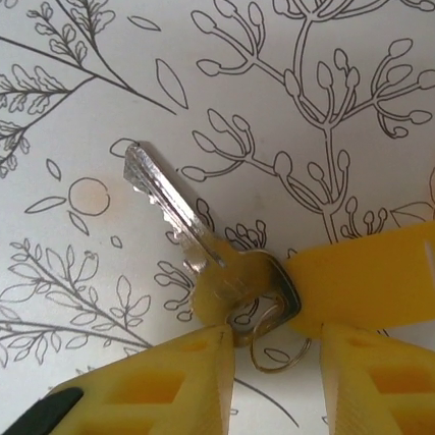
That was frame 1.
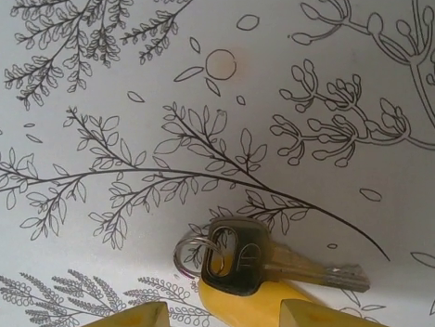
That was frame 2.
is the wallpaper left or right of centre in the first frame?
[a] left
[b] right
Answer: b
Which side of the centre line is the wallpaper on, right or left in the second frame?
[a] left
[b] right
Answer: a
